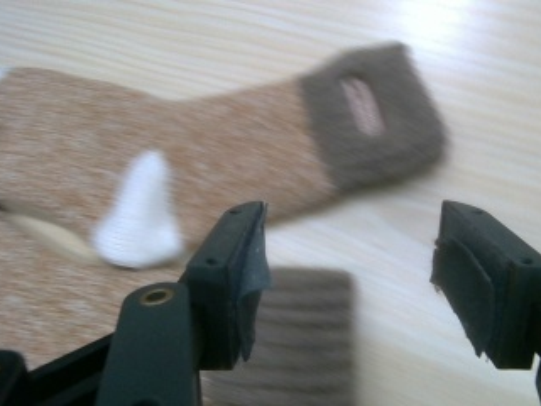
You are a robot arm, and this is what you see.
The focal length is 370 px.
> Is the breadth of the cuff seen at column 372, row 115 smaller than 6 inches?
yep
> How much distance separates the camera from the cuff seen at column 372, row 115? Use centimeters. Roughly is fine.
Its depth is about 21 centimeters.
